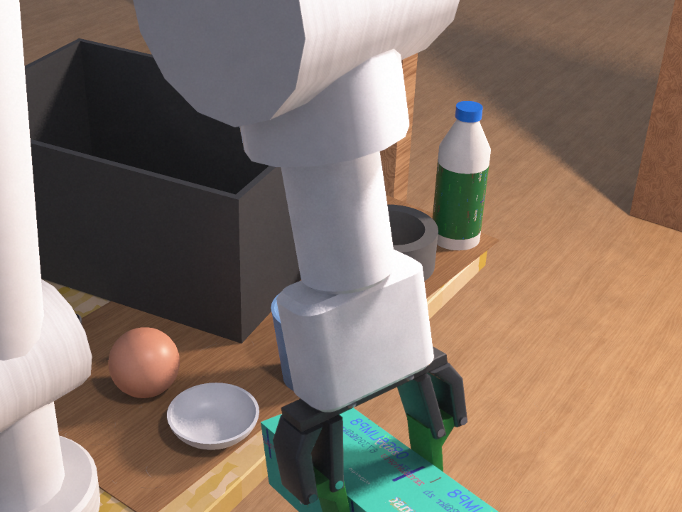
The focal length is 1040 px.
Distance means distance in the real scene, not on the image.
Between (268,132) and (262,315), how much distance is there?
68.6cm

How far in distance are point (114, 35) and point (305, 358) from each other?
387.0cm

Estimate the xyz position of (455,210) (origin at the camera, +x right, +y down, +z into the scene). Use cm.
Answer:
(13.2, -5.3, 121.1)

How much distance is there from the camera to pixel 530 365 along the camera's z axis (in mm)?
2453

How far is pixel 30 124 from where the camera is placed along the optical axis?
1259mm

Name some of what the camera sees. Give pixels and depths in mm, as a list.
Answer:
- ball [143, 363]: 957 mm
- bowl [213, 415]: 974 mm

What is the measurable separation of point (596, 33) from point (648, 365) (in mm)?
2238

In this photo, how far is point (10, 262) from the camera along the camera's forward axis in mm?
699

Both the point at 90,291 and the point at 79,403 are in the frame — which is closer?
the point at 79,403

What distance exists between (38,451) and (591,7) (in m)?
4.221

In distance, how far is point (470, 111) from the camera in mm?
1161

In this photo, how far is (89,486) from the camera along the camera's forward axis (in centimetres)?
85.1

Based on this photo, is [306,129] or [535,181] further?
[535,181]

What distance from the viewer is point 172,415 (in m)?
0.952

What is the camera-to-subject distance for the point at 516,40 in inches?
166.91

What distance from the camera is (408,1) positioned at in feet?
1.364

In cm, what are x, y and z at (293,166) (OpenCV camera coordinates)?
(-2.0, -3.7, 43.1)
